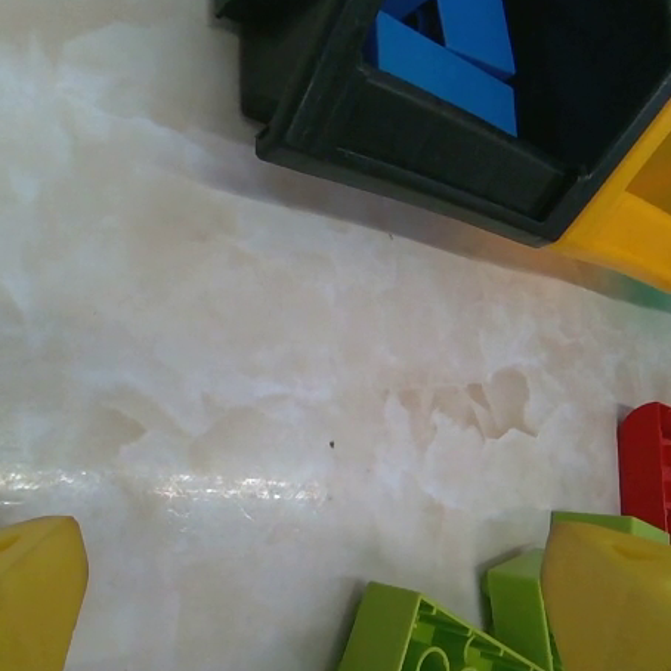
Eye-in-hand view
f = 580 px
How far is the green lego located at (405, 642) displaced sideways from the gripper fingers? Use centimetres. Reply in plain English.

Should be 2.2 centimetres to the right.

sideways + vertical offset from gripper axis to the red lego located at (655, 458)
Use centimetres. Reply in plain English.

The alignment correction needed for the red lego located at (655, 458) in gripper coordinates is 15.4 centimetres to the right and 9.2 centimetres down.

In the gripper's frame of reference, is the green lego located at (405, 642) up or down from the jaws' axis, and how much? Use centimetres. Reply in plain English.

It's 5.7 centimetres down.

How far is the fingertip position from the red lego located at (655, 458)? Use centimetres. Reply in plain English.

About 22.9 centimetres from the red lego located at (655, 458).

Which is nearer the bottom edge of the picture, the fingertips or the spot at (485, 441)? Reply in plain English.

The fingertips are closer to the bottom edge than the spot at (485, 441).

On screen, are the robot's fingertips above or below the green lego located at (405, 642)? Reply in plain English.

In the shot, the robot's fingertips are above the green lego located at (405, 642).

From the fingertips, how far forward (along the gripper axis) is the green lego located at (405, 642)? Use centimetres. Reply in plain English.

Still 2.5 centimetres.

